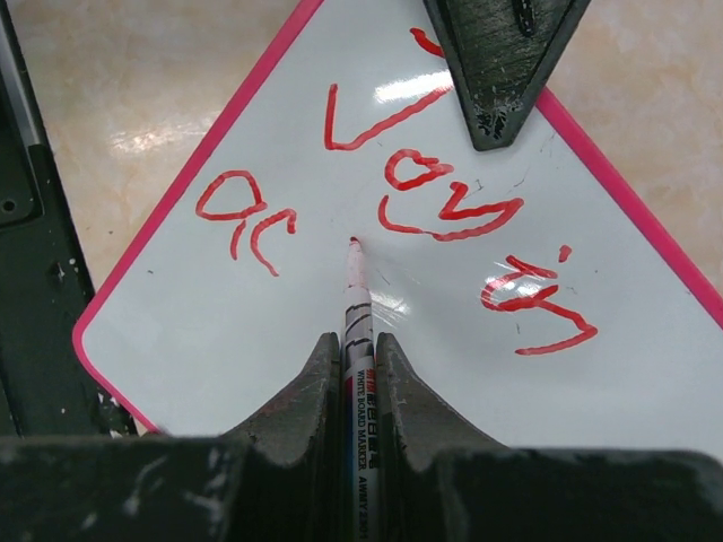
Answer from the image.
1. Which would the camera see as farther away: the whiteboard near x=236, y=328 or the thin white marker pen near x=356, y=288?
the whiteboard
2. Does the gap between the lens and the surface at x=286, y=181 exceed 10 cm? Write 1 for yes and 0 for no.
1
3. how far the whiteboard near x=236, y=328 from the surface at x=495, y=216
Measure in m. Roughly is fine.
0.13 m
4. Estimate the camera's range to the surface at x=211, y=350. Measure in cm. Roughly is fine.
25 cm
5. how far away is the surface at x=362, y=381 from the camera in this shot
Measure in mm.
110 mm
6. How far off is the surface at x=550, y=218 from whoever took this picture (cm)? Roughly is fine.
16 cm
